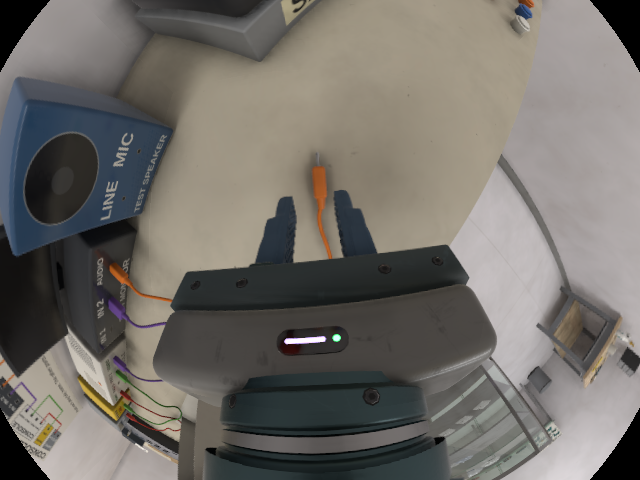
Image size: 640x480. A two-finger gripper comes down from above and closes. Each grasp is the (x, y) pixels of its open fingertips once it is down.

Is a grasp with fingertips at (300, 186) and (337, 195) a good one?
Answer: Yes

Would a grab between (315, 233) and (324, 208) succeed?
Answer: No

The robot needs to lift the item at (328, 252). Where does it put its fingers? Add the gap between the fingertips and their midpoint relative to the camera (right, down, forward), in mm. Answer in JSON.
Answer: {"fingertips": [[295, 193], [343, 194]], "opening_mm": 46, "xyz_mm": [0, -44, 204]}

